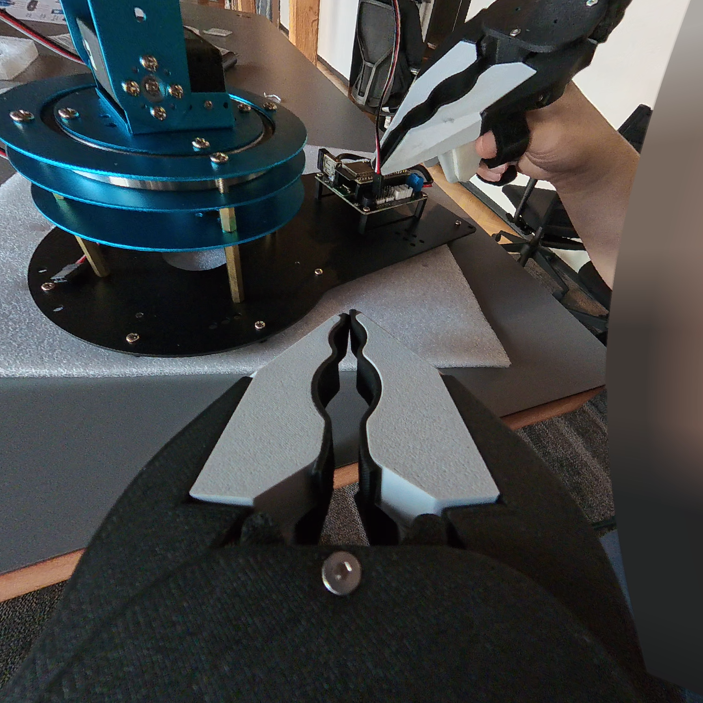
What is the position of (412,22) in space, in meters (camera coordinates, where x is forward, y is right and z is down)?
(2.671, 0.515, -2.741)

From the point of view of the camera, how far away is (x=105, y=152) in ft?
0.366

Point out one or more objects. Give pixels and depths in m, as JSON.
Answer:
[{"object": "foam sheet", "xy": [426, 313], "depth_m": 0.201}, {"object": "board", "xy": [388, 199], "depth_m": 0.237}, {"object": "base plate", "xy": [173, 305], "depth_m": 0.166}]

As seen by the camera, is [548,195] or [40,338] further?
[548,195]

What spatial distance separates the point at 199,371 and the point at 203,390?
11mm

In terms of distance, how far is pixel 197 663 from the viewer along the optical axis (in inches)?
1.68

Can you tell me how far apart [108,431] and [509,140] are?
0.277 meters

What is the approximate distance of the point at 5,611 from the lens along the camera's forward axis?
33.02 inches

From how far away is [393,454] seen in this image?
73 millimetres

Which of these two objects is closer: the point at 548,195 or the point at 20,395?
the point at 20,395

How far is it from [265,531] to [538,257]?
8.153 ft

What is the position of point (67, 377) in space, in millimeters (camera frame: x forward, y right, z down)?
(143, -124, 11)

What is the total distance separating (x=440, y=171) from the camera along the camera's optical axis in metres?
3.061

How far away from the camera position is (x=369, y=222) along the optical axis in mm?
245

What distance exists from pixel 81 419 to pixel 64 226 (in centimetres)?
7.6

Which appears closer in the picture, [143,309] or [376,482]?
[376,482]

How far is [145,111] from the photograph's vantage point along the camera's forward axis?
11.6 cm

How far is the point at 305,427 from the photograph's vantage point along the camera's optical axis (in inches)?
3.15
